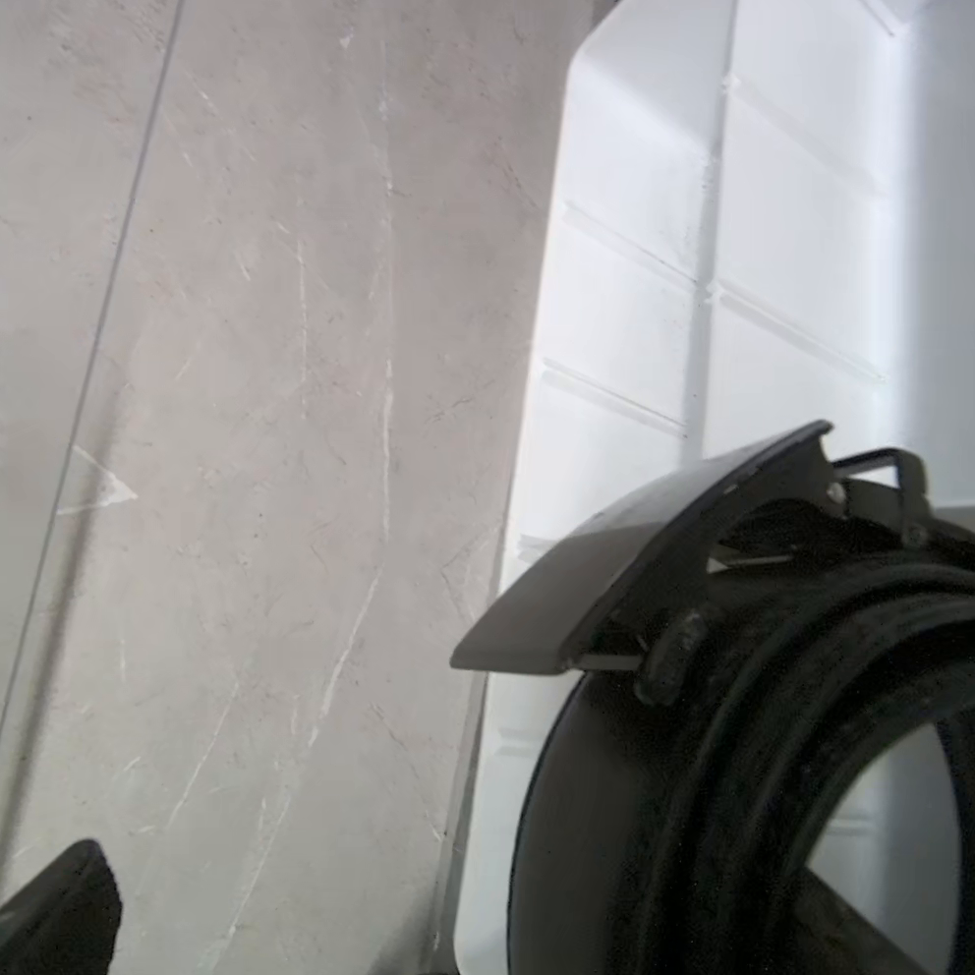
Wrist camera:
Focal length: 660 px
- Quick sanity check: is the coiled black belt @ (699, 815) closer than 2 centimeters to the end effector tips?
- No
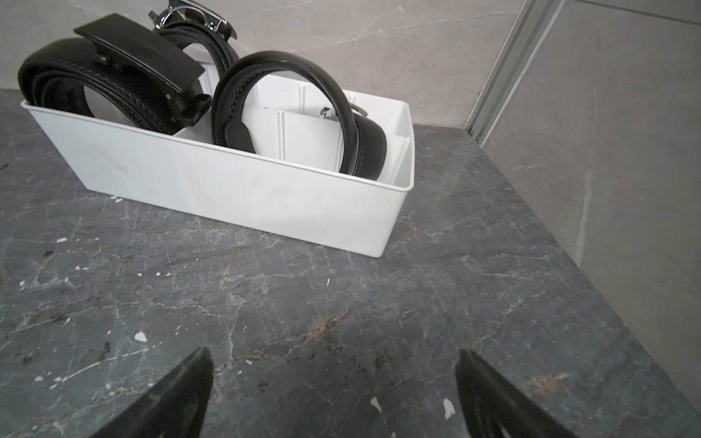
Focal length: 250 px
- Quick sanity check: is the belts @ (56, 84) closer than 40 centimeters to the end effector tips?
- Yes
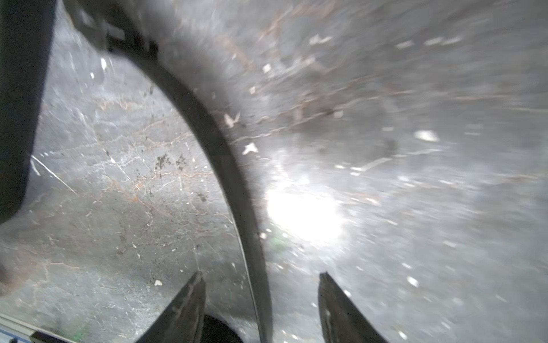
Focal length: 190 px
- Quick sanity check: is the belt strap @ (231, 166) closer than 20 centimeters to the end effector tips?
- Yes
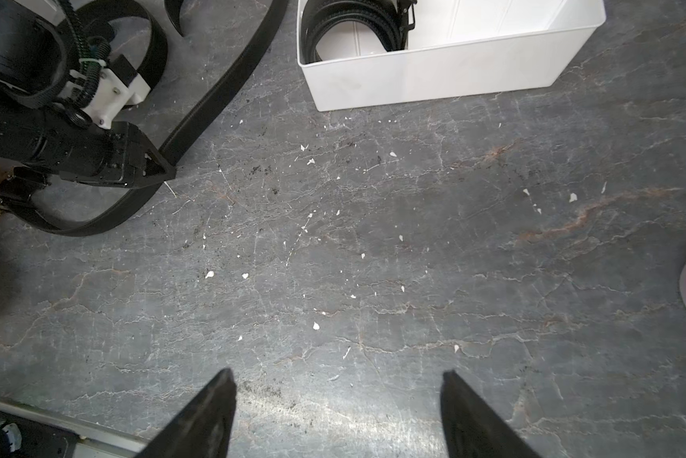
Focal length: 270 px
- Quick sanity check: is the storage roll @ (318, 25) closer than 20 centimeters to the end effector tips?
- No
